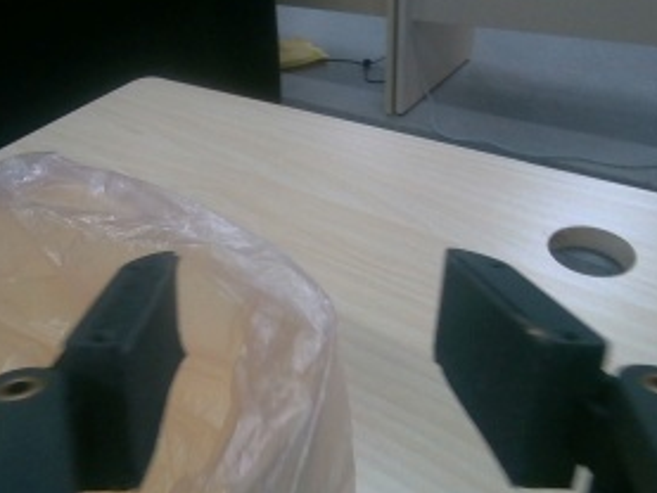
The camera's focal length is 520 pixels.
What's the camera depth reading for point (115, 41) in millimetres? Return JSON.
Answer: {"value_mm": 1091}
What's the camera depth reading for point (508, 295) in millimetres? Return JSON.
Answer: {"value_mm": 84}
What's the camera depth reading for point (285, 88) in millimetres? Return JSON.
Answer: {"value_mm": 2098}
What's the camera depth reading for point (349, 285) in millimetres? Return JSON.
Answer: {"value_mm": 340}
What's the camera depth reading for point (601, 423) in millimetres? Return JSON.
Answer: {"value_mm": 71}
